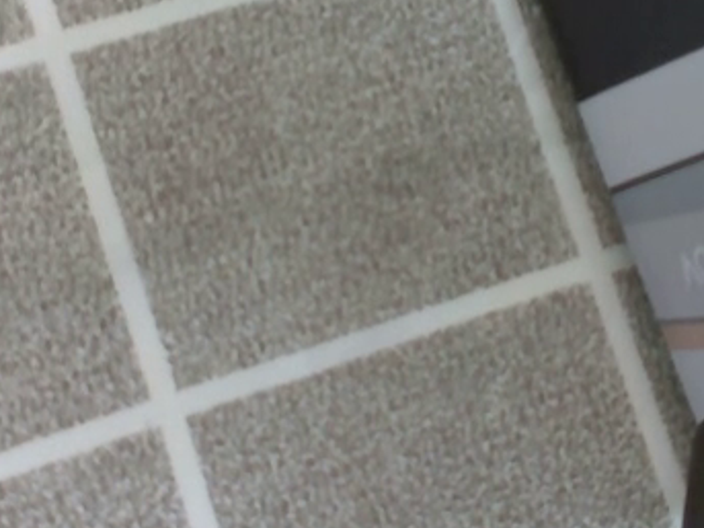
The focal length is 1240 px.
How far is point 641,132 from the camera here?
12.5 cm

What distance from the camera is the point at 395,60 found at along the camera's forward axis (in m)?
0.125

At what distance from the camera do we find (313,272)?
121mm

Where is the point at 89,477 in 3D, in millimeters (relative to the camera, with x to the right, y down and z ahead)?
(-25, 20, 116)

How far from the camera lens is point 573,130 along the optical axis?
5.07 inches

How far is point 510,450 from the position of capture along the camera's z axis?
0.125m

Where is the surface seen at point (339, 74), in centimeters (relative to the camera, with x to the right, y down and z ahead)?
(-0.1, -1.9, 12.4)

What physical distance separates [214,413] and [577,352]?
0.122 ft

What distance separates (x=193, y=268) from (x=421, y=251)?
0.023 metres

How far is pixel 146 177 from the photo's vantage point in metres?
0.119

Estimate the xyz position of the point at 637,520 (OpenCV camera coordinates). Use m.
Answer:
(0.028, 0.025, 0.126)

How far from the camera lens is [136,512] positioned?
0.383ft

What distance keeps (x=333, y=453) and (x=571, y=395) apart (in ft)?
0.082

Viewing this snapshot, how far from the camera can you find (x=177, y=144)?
0.394 feet

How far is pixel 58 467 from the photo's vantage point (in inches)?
4.56

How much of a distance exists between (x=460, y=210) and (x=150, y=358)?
0.034 meters

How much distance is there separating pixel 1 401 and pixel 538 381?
0.172 ft
